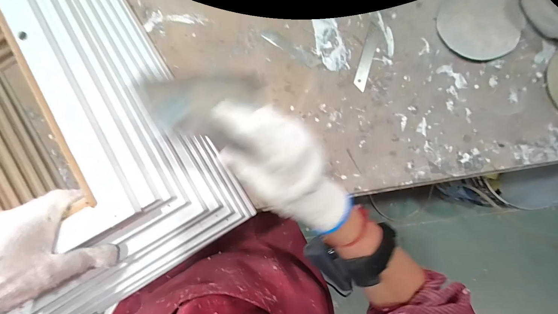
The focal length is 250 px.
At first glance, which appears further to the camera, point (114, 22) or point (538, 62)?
point (538, 62)

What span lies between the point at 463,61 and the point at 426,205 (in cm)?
93.2

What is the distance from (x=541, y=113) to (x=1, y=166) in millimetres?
741

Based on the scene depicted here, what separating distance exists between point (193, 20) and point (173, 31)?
0.034 meters

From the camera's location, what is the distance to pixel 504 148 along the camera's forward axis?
35.7 cm

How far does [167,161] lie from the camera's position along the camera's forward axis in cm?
28.6

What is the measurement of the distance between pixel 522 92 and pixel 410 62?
0.165 metres

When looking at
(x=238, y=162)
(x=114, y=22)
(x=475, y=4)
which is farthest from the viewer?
(x=475, y=4)

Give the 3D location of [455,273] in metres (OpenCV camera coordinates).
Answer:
(0.901, 0.592, 1.266)

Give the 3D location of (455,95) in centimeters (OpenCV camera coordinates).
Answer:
(25.8, -8.9, 36.2)

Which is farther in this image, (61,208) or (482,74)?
(482,74)

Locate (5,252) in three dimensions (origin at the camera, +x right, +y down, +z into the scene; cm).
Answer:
(-22.8, 7.9, 20.7)

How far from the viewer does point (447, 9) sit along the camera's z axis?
1.193 ft

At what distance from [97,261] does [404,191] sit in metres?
1.152

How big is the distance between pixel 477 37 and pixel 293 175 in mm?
367

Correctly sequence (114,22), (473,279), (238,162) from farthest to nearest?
(473,279) → (114,22) → (238,162)

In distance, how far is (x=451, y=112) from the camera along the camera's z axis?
360 millimetres

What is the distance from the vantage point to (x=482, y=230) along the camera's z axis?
103.2cm

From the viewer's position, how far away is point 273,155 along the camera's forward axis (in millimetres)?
212

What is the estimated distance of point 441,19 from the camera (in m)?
0.366

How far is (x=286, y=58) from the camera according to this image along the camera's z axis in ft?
1.209

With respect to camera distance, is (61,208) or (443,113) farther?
(443,113)

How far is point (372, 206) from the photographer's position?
43.56 inches
